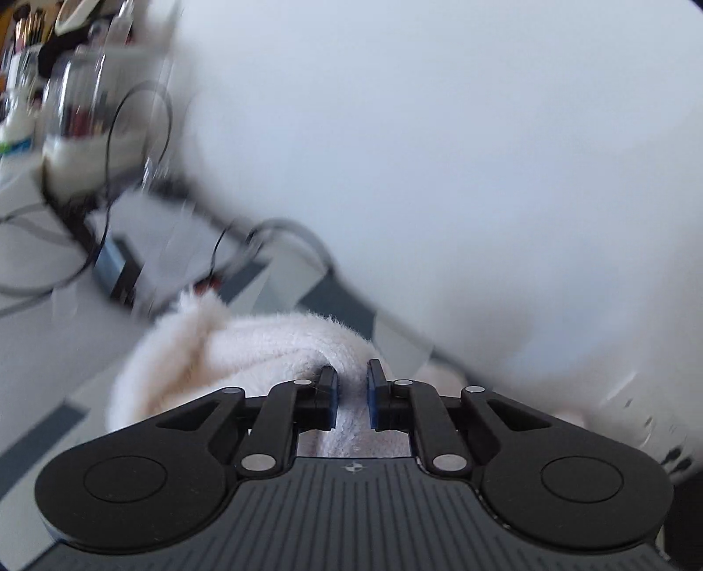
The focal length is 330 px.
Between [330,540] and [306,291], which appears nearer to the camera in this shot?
[330,540]

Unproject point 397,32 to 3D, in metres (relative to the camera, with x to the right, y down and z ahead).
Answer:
(0.050, -0.289, 0.282)

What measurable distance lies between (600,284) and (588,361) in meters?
0.13

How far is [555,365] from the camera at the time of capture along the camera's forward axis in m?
0.41

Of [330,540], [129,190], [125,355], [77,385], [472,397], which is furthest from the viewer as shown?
[129,190]

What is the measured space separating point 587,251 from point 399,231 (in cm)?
24.3

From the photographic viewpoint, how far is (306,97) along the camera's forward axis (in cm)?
35.4

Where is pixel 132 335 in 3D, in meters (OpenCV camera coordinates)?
(-0.227, 0.045, 0.284)

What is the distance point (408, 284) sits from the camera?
0.44 m

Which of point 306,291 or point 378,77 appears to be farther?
point 306,291

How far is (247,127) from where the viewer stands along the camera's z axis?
39.7 centimetres

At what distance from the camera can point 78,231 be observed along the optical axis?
31.9cm

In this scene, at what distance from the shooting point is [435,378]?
42.3 cm

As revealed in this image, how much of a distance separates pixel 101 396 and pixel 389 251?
36.8cm

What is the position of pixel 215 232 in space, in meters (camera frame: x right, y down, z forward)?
(-0.200, -0.087, 0.449)

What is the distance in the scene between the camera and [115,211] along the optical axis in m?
0.36

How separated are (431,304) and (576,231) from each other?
21.7 centimetres

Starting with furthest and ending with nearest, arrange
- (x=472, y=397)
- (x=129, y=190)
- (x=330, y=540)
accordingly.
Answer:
1. (x=129, y=190)
2. (x=472, y=397)
3. (x=330, y=540)

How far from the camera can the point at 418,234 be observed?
400 millimetres

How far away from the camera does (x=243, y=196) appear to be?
452mm

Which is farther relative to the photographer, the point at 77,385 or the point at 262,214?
the point at 262,214

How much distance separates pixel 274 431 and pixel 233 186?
1.475ft

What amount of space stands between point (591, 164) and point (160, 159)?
631 millimetres
